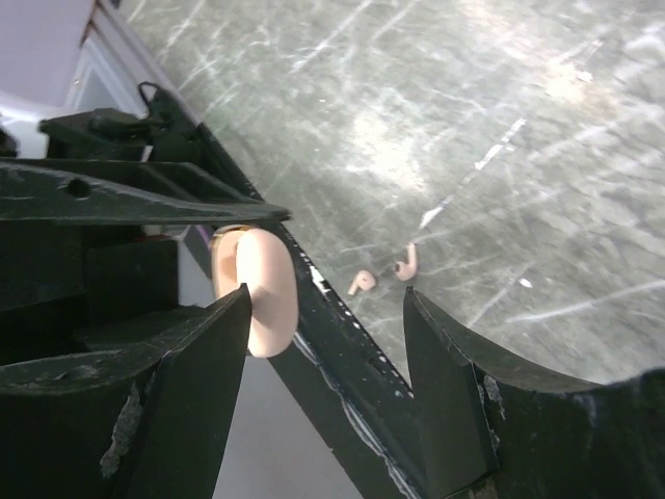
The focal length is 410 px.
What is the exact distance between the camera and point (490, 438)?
6.1 cm

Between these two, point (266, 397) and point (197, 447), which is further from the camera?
point (266, 397)

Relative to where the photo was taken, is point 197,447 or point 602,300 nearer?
point 197,447

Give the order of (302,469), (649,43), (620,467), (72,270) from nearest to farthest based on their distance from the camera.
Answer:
(620,467) → (72,270) → (649,43) → (302,469)

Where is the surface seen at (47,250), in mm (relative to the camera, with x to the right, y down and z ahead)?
(-125, 1, 172)

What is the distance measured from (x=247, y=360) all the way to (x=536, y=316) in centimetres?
30.7

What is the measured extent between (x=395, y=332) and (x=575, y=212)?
16.9 centimetres

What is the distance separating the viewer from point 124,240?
0.675 ft

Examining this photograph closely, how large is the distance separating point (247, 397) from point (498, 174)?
35.6 centimetres

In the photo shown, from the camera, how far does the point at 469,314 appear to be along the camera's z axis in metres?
0.319

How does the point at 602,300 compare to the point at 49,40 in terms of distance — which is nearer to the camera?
the point at 602,300

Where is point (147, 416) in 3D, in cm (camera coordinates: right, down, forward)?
(-3.4, 3.0, 7.1)

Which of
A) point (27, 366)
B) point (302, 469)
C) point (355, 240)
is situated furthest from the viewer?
point (302, 469)

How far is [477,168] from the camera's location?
1.001 ft

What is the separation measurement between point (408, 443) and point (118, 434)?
339 millimetres

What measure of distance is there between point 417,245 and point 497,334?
0.092 meters

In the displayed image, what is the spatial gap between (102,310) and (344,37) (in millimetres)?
293

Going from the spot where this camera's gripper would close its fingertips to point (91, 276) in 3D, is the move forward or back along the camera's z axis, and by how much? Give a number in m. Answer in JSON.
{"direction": "forward", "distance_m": 0.039}

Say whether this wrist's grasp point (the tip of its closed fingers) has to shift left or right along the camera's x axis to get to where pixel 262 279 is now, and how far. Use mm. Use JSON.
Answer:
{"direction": "left", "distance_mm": 24}

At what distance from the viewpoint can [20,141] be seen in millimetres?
345

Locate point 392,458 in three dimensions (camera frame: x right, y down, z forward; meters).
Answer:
(0.047, 0.190, 0.364)

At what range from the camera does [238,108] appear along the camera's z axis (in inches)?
17.08

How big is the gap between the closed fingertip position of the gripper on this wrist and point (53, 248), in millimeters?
122

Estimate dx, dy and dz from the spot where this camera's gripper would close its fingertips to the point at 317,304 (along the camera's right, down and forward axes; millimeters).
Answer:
(-17, 37, 249)

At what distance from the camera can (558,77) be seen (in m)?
0.270

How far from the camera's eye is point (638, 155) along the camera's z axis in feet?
0.822

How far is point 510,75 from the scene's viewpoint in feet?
0.939
